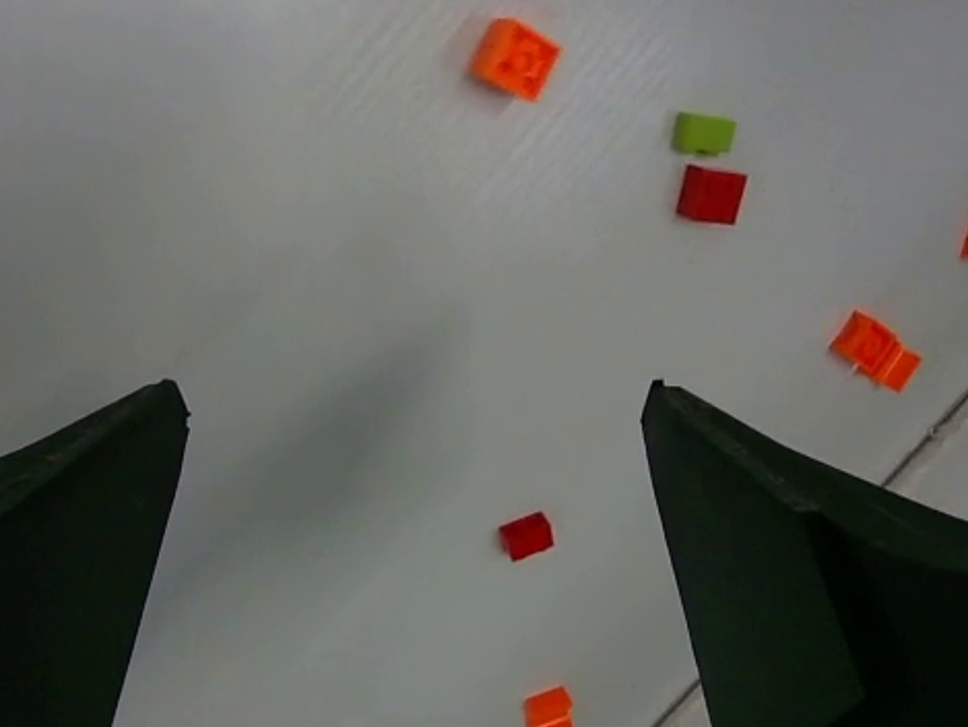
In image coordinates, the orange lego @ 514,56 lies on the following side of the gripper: right.
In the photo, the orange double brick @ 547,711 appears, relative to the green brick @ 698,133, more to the left.
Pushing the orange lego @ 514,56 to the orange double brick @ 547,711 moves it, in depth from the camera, farther
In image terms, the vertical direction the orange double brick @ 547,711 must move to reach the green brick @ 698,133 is up.
